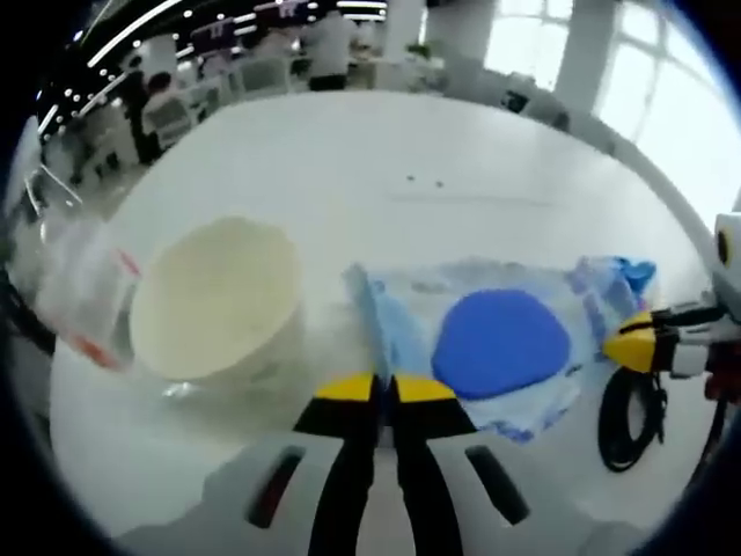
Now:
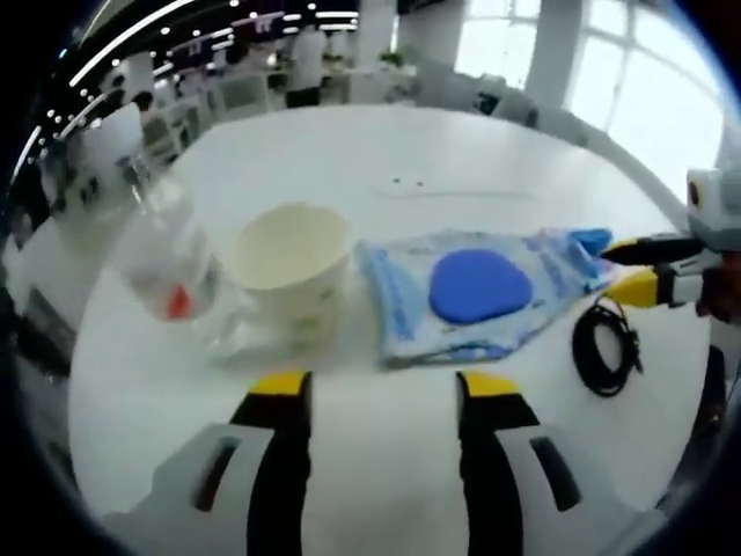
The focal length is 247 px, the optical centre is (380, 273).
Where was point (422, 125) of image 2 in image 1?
[447, 117]
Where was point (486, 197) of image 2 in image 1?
[519, 209]
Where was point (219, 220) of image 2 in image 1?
[195, 220]
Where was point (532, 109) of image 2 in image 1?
[561, 112]
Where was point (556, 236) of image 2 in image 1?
[598, 269]
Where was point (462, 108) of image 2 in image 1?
[489, 103]
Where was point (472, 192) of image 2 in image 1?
[503, 202]
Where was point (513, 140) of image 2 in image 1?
[541, 143]
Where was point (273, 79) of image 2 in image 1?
[297, 64]
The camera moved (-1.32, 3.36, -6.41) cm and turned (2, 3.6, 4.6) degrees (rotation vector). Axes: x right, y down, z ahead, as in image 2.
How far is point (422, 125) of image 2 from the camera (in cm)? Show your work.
Same point in image 1: (447, 117)
Lens distortion: too large to triangulate
Estimated depth: about 57.4 cm
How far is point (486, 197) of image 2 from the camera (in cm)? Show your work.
Same point in image 1: (519, 209)
Lens distortion: too large to triangulate
Estimated depth: about 34.3 cm
